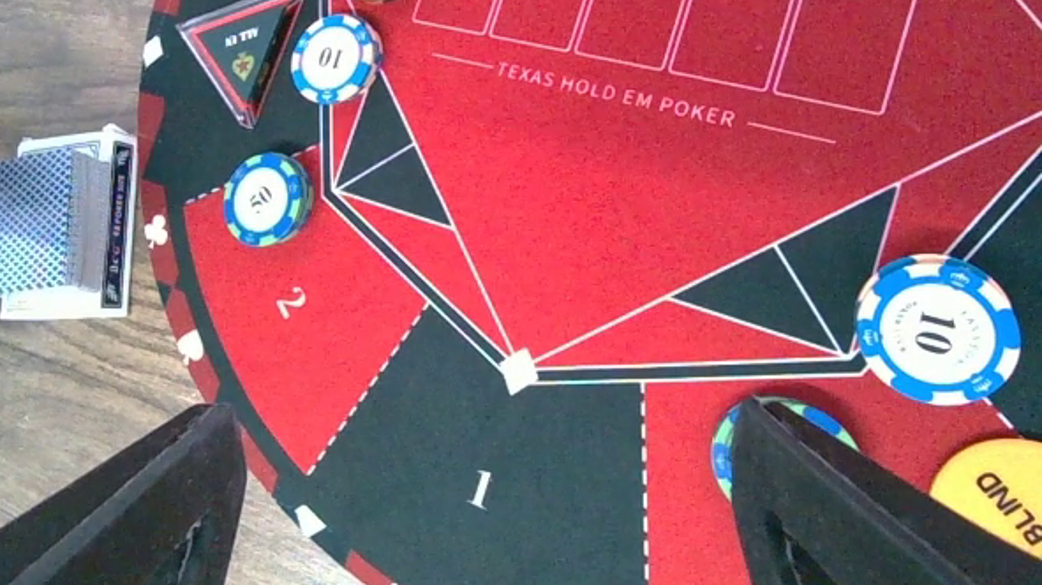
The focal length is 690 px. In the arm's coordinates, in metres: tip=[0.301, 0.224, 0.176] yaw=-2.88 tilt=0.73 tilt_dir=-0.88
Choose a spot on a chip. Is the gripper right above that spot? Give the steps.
Chip: pixel (938, 326)
Spot straight below the gripper: (642, 385)
Offset right in the image ≈ 0.087 m
Offset up in the image ≈ 0.019 m
Image right, in the arm's axes = (cos(yaw), sin(yaw)) = (cos(-2.88), sin(-2.88)) = (-0.966, -0.259)
Image up, in the arm's axes = (-sin(yaw), cos(yaw)) = (0.259, -0.966)
Move = offset right * image right + offset up * image up = 0.087 * (-0.966, -0.259) + 0.019 * (0.259, -0.966) = (-0.079, -0.041) m
Target = tip + move = (0.301, 0.224) + (-0.079, -0.041) = (0.222, 0.183) m
Distance to move = sqrt((-0.079)^2 + (-0.041)^2) = 0.089 m
Lined up (within 0.02 m)? 0.089 >= 0.02, so no
